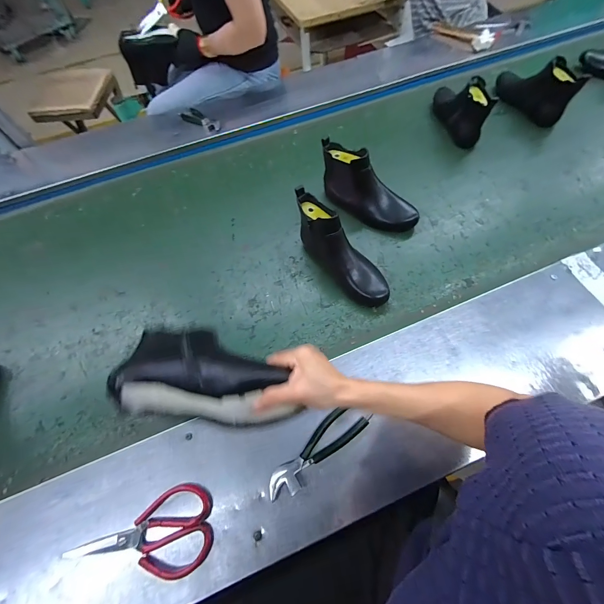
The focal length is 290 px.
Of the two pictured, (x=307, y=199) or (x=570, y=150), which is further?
(x=570, y=150)

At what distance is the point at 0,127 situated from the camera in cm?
84.9

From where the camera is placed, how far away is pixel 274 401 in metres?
0.349

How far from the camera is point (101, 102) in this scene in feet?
4.368

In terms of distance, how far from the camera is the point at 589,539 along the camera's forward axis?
117mm

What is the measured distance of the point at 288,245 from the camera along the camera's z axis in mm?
689

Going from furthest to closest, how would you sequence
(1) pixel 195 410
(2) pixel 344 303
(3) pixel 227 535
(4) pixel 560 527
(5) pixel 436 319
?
(2) pixel 344 303 > (5) pixel 436 319 > (3) pixel 227 535 > (1) pixel 195 410 > (4) pixel 560 527

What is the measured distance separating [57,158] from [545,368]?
5.041 feet

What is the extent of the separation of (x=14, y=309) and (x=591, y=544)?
961 mm

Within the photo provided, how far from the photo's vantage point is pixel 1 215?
827mm

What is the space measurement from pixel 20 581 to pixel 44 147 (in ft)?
3.891

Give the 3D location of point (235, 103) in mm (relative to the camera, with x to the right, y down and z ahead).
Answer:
(-245, -734, 1060)

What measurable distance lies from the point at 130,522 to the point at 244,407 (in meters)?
0.285

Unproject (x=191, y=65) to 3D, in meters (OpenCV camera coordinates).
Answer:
(-0.385, -0.833, 1.008)

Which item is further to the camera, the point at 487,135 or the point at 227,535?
the point at 487,135

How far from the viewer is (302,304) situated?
2.033ft

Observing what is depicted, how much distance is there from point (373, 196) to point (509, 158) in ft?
1.441

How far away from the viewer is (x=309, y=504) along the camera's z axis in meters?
0.432

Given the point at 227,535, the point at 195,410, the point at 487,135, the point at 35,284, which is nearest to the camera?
the point at 195,410

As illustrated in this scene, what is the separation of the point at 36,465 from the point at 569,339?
0.963 meters

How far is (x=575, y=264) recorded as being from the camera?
1.856ft

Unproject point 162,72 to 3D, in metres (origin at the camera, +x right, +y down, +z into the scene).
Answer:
(-0.491, -0.812, 1.017)

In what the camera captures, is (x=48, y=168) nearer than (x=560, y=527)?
No
